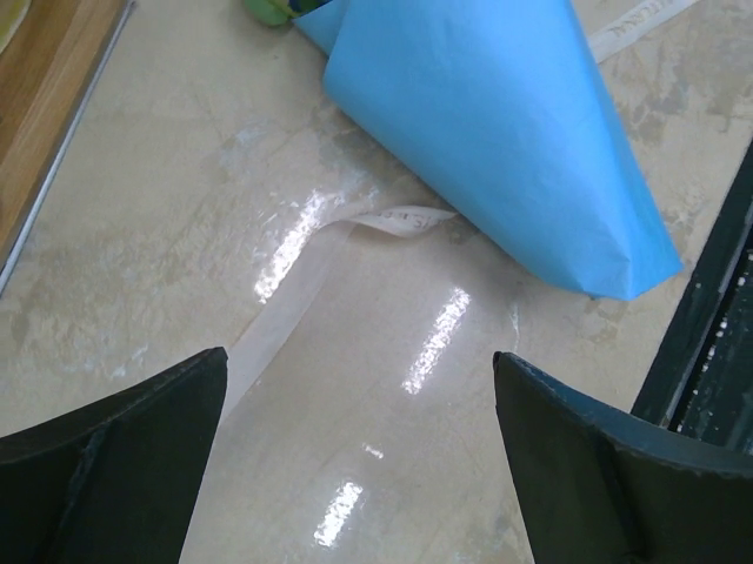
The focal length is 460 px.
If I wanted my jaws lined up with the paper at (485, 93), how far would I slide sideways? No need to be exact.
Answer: right by 0.06 m
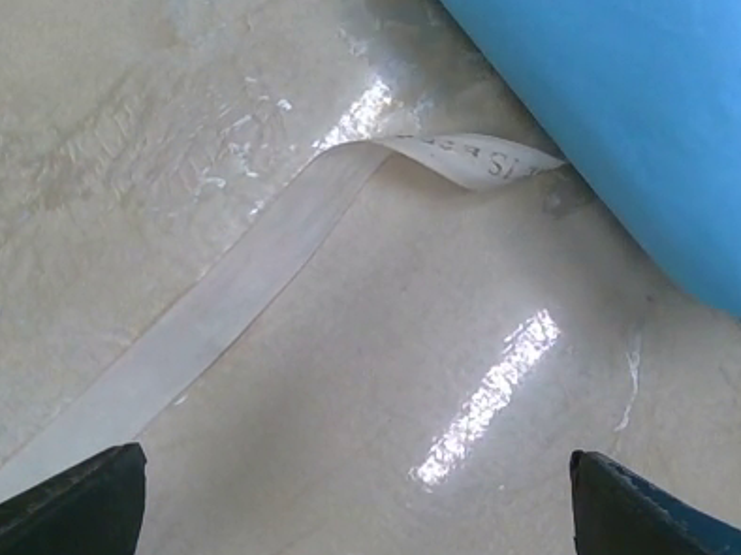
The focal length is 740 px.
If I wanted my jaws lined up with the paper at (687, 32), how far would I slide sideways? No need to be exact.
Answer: right by 0.09 m
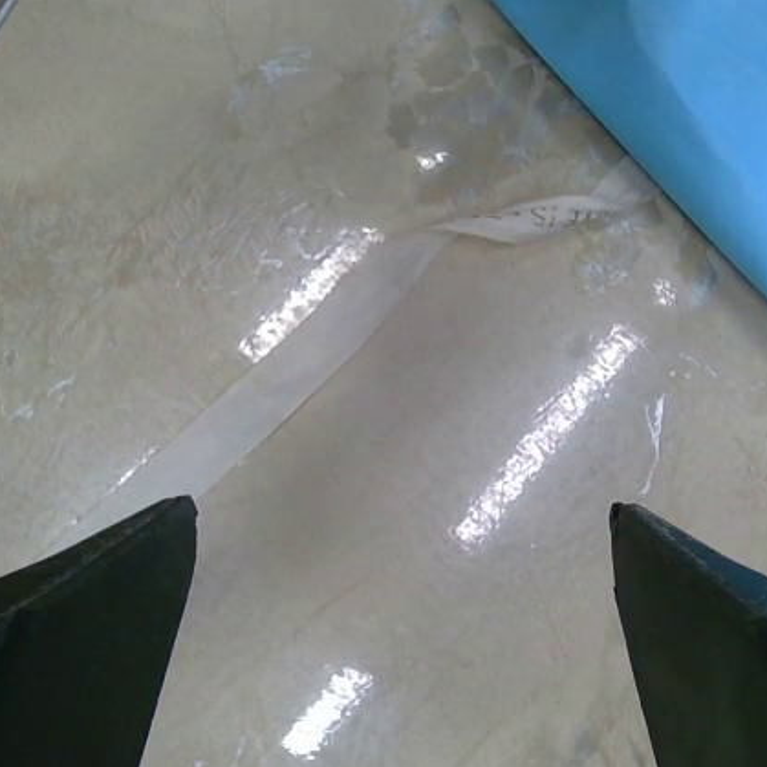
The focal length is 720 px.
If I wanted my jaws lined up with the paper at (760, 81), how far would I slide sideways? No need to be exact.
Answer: right by 0.14 m
